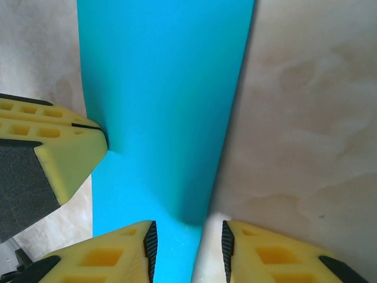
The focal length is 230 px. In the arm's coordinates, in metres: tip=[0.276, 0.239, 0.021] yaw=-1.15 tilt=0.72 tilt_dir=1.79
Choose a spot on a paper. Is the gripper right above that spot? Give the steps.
Paper: pixel (165, 88)
Going straight down, the gripper lands at: (205, 219)
Offset right in the image ≈ -0.022 m
Offset up in the image ≈ 0.055 m
Image right, in the arm's axes = (cos(yaw), sin(yaw)) = (cos(-1.15), sin(-1.15)) = (0.408, -0.913)
Image up, in the arm's axes = (-sin(yaw), cos(yaw)) = (0.913, 0.408)
Move = offset right × image right + offset up × image up = -0.022 × (0.408, -0.913) + 0.055 × (0.913, 0.408) = (0.041, 0.043) m
Target = tip + move = (0.276, 0.239) + (0.041, 0.043) = (0.317, 0.282) m
Distance to move = √(0.041² + 0.043²) = 0.059 m
Lined up (within 0.02 m)? 0.059 ≥ 0.02, so no
